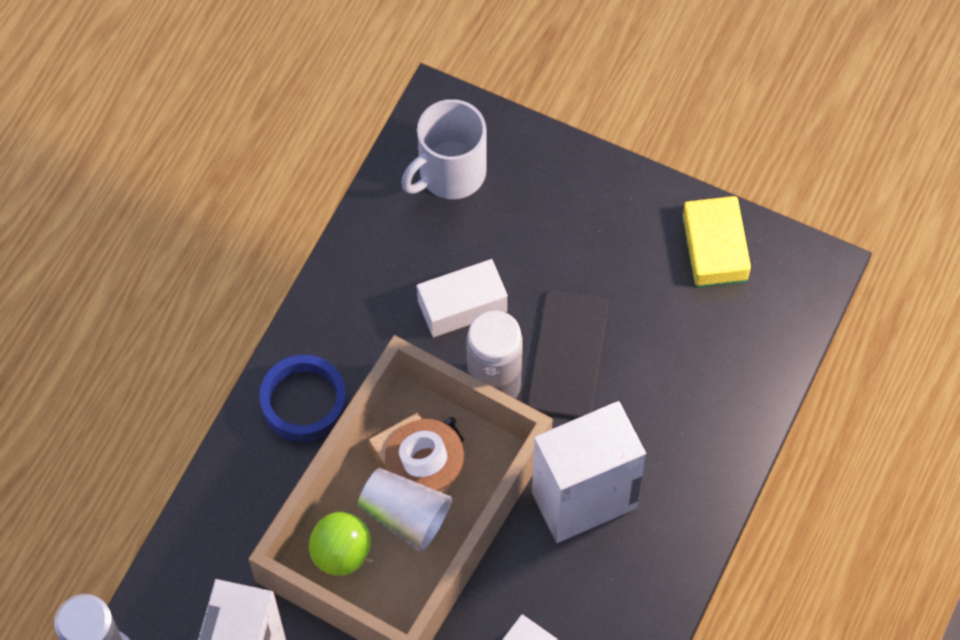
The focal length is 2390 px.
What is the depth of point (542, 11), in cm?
386.3
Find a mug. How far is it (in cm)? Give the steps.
Pixel: (449, 151)
Opposite edges: (441, 196), (454, 100)
Size in pixels = √((454 − 441)² + (196 − 100)²) = 97 px
Actual size ≈ 11.4 cm
Distance = focal length × actual size ÷ size in pixels = 2390 × 11.4 ÷ 97 = 280.9 cm
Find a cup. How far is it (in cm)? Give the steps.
Pixel: (405, 507)
Opposite edges: (391, 529), (414, 482)
Size in pixels = √((414 − 391)² + (529 − 482)²) = 52 px
Actual size ≈ 5.7 cm
Distance = focal length × actual size ÷ size in pixels = 2390 × 5.7 ÷ 52 = 262.0 cm
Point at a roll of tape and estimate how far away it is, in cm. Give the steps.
Pixel: (296, 367)
Opposite edges: (303, 355), (303, 441)
Size in pixels = 441 − 355 = 86 px
Actual size ≈ 10.0 cm
Distance = focal length × actual size ÷ size in pixels = 2390 × 10.0 ÷ 86 = 277.9 cm
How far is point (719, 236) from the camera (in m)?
2.729
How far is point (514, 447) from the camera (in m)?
2.659
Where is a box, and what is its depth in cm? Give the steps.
Pixel: (461, 297)
Opposite edges: (423, 311), (501, 284)
Size in pixels = √((501 − 423)² + (311 − 284)²) = 83 px
Actual size ≈ 9.4 cm
Distance = focal length × actual size ÷ size in pixels = 2390 × 9.4 ÷ 83 = 270.7 cm
